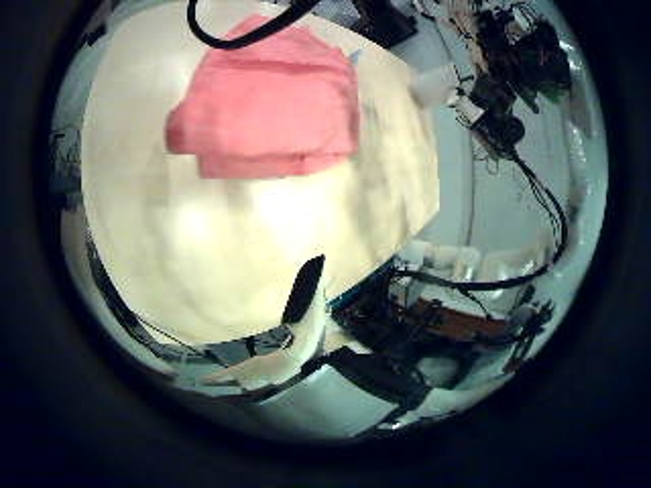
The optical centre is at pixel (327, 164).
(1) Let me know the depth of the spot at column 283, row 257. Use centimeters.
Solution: I'd estimate 25.7cm.
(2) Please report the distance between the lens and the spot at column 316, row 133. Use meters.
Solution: 0.225m or so.
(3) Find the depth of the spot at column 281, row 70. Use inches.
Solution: 7.9in or so.
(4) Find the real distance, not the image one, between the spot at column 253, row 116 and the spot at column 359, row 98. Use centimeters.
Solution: I get 31.0cm.
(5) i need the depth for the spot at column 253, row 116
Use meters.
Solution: That's 0.159m.
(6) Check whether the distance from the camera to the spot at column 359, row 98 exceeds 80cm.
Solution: no
